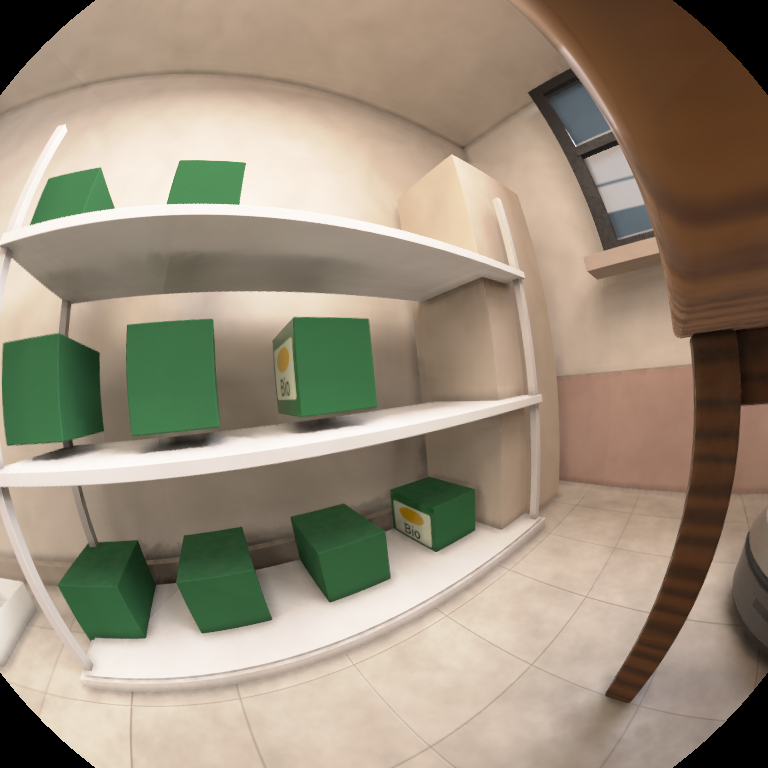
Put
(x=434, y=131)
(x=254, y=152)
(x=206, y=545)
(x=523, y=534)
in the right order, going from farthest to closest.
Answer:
(x=434, y=131) > (x=254, y=152) > (x=523, y=534) > (x=206, y=545)

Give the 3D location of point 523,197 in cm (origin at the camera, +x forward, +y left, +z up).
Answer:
(158.8, -98.8, 132.0)

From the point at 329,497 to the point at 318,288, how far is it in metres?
0.84

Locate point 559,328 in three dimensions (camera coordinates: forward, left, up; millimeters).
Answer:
(1560, -1097, 347)

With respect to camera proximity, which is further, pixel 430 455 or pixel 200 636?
pixel 430 455

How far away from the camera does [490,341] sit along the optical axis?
101.3 centimetres

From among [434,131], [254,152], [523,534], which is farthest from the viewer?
[434,131]

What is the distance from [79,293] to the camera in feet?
1.65

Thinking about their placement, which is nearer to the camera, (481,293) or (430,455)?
(481,293)

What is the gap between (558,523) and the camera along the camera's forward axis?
1.00 meters

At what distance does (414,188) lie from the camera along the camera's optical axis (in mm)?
1256

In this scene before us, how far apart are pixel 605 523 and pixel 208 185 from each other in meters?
1.81

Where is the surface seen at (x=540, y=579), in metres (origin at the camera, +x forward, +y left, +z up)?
(0.691, -0.506, -0.632)

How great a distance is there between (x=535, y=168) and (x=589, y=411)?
167.0 cm

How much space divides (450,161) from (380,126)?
0.93 metres

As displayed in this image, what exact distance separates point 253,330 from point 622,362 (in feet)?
6.06

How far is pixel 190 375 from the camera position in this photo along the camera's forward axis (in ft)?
1.71

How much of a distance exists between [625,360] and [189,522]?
2.21 metres

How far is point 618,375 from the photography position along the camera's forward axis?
1150mm

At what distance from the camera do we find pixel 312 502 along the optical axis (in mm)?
1111

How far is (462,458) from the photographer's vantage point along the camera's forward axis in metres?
1.18

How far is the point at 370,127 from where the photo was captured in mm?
1396

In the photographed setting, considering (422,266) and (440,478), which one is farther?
(440,478)
